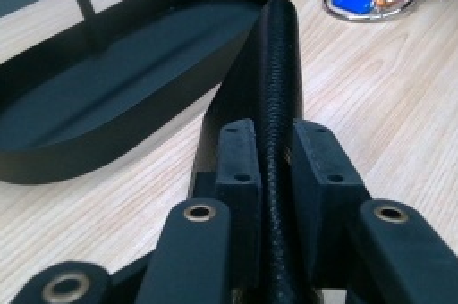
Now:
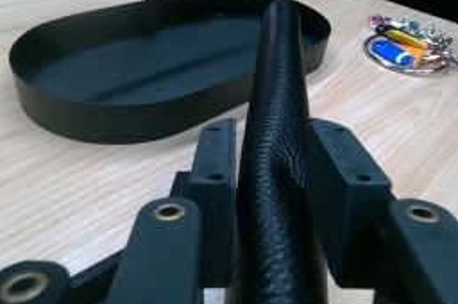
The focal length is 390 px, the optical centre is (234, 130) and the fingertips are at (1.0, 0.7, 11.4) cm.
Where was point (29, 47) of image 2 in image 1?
out of view
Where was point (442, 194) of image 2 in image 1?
[401, 153]
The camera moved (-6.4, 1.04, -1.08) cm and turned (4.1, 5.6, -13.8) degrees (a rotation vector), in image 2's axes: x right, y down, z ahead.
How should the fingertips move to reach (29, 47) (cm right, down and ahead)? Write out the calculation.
In image 1: out of view, so can't triangulate
Depth by eye: about 29.5 cm
Right of the camera: about -15.7 cm
Down from the camera: about -6.4 cm
From the fingertips = (right, down, depth) - fingertips = (-15.7, -6.4, 29.5) - (1.0, 0.7, 11.4) = (-16.7, -7.1, 18.1) cm
Between the fingers? no
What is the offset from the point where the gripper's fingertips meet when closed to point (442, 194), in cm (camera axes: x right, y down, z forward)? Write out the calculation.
In image 1: (401, 153)
Lens distortion: small
With the camera's turn undone = (401, 153) rotated by (-4.1, -5.6, 13.8) degrees = (346, 213)
Disparity in x = 346 - 442 = -96 px
Pixels from centre = 346 - 234 = 112 px
Depth = (focal length * move right - pixels from centre * move ahead) / disparity = (390 * (-6.4) - 112 * (-1.08)) / (-96) = (-2496 - (-120.96)) / (-96) = -2375.04 / (-96) = 24.7 cm
Right of the camera = (x - centre x) * depth / focal length = (442 - 234) * 24.7 / 390 = 13.2 cm
Down from the camera = (y - centre y) * depth / focal length = (194 - 130) * 24.7 / 390 = 4.1 cm
From the fingertips = (right, down, depth) - fingertips = (13.2, 4.1, 24.7) - (1.0, 0.7, 11.4) = (12.2, 3.4, 13.3) cm
Between the fingers? no
